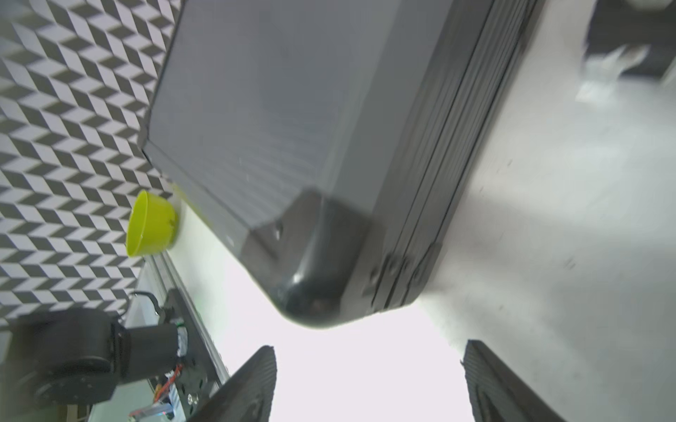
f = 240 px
relative depth the spot at column 604, row 187 wrt the spot at column 369, row 130 (inches) ... 1.2
range to the spot at column 341, row 348 (inches) ... 7.2
farthest of the spot at column 316, row 21 and the spot at column 69, row 282 ... spot at column 69, row 282
further back: the spot at column 125, row 315 or the spot at column 369, row 325 ... spot at column 125, row 315
distance between the spot at column 604, row 187 and the spot at column 341, row 348 (inches) ... 7.1
